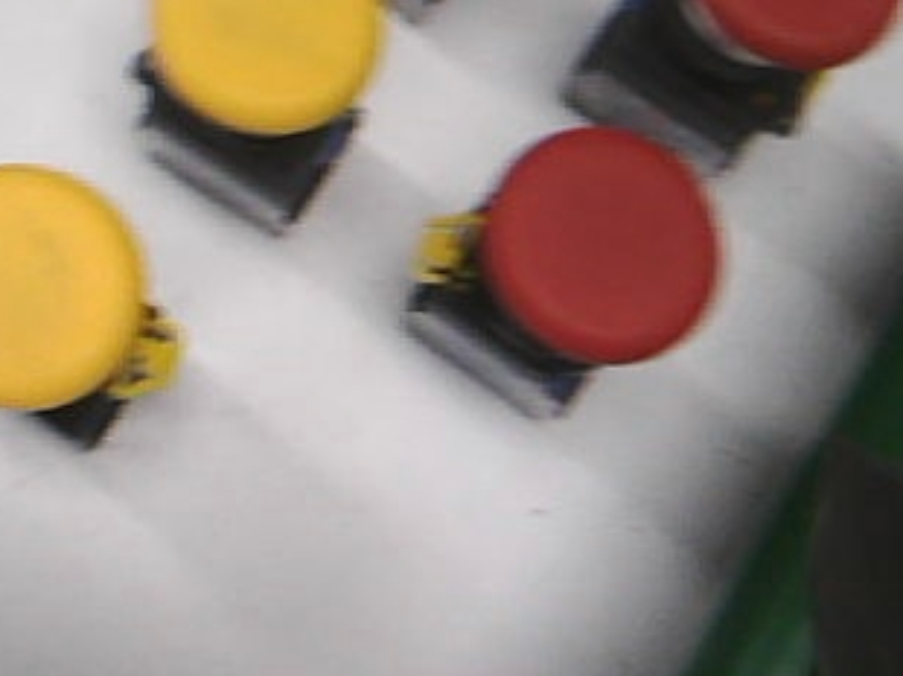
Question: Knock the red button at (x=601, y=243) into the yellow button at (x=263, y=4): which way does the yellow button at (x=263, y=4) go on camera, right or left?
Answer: Left

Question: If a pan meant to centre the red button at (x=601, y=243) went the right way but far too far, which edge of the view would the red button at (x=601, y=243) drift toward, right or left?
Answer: Left

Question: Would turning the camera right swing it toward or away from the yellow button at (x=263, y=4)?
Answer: Away from

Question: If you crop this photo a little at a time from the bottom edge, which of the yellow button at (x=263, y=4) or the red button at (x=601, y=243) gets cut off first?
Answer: The red button

